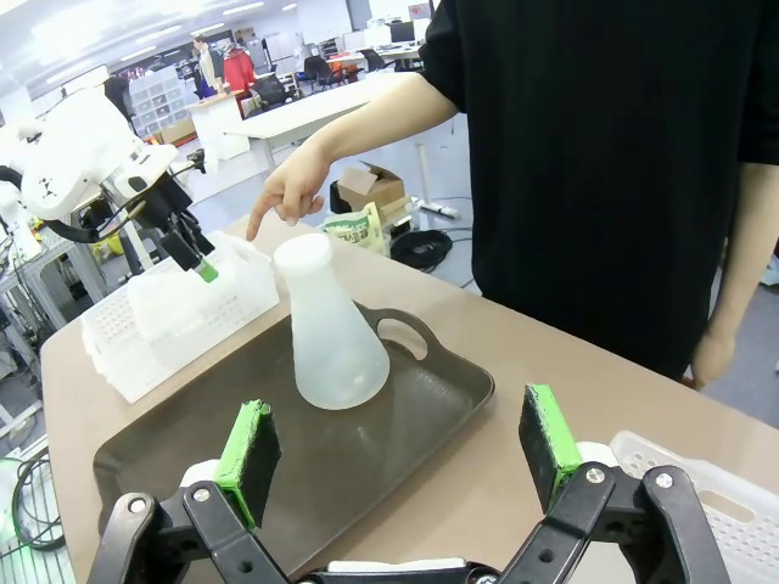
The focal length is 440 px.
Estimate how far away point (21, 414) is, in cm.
178.0
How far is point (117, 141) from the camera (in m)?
0.454
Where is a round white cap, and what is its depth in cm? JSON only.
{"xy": [304, 254], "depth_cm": 36.6}
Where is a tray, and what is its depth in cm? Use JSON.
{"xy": [345, 459], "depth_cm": 39.7}
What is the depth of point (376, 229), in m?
2.152
